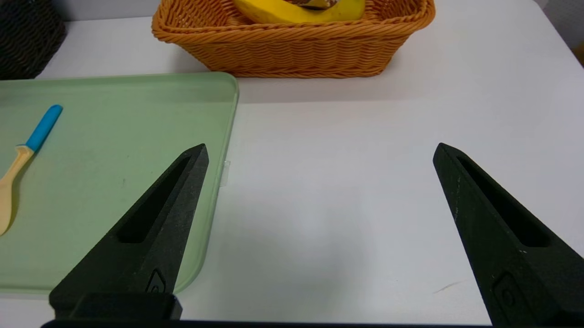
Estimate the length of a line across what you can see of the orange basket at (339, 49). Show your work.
True size ≈ 25.1 cm
Opposite edges: (158, 38), (406, 38)
Apparent size = 406 - 158 = 248 px
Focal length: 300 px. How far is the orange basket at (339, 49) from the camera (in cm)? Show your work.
Distance from the camera = focal length · true size / apparent size = 300 · 25.1 / 248 = 30.4 cm
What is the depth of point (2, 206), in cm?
29.8
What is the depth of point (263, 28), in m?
0.289
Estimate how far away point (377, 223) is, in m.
0.260
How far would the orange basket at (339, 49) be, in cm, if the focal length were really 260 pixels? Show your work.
Distance from the camera = focal length · true size / apparent size = 260 · 25.1 / 248 = 26.3 cm
